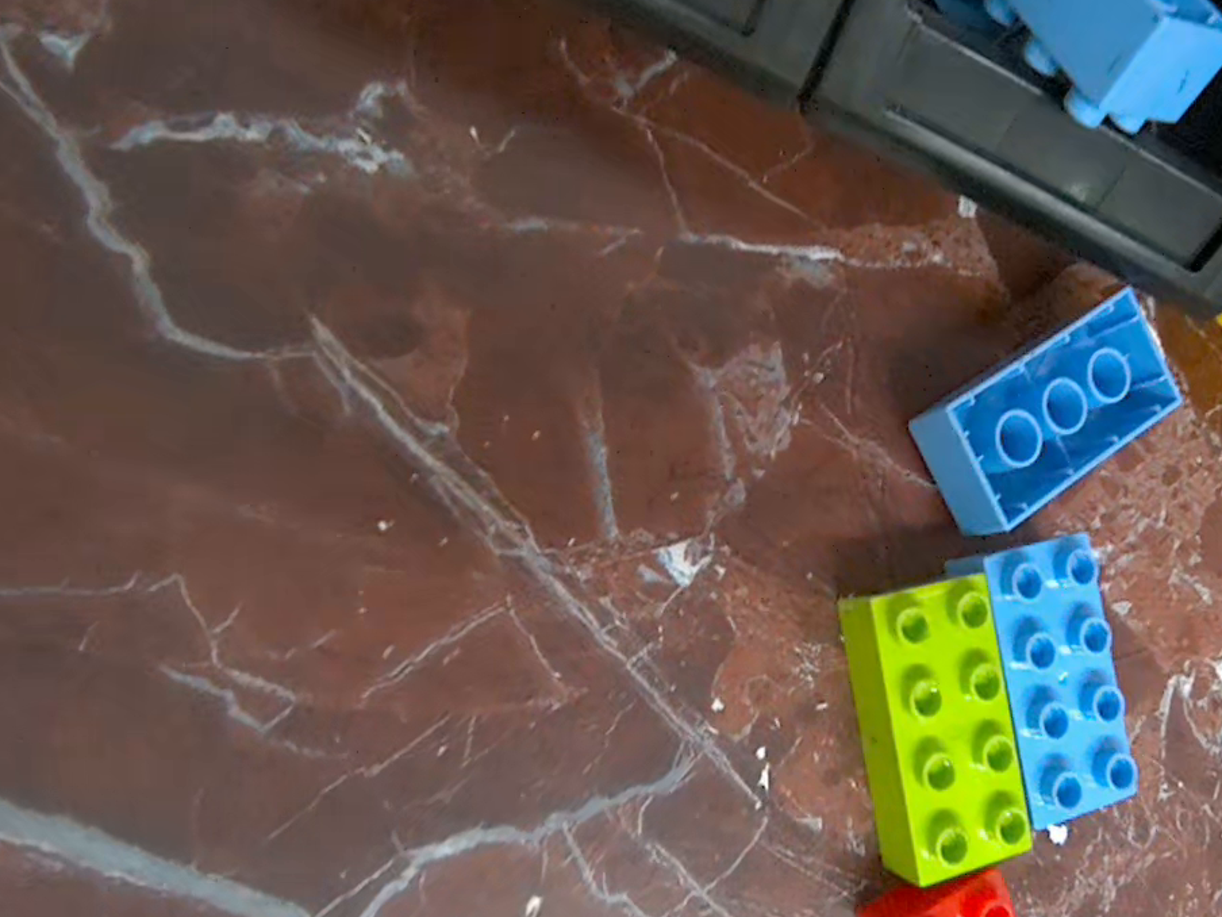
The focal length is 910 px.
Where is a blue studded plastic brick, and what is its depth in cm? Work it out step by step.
Position in the image: (1028, 430)
Edge pixels: (1015, 357), (1086, 474)
Apparent span = sqrt((1086 - 1015)^2 + (474 - 357)^2) = 137 px
True span ≈ 3.3 cm
Depth = focal length * true span / apparent span = 910 * 3.3 / 137 = 21.9 cm
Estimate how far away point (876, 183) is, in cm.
23.6
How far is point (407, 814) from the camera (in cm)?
19.2
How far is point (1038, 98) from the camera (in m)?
0.200
